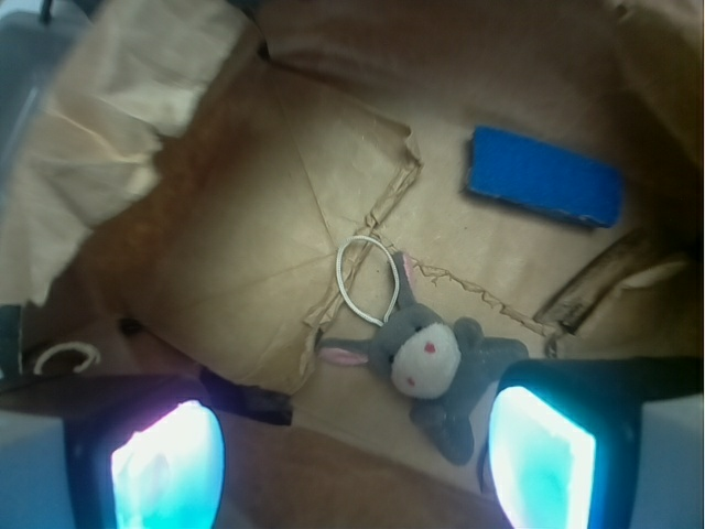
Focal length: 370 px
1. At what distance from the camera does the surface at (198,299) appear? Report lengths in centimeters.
18.3
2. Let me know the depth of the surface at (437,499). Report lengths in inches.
6.1
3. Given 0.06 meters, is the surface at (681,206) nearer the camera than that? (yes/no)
No
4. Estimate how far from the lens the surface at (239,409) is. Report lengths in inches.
6.8
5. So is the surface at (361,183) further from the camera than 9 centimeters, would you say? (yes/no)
Yes
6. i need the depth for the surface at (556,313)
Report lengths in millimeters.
168
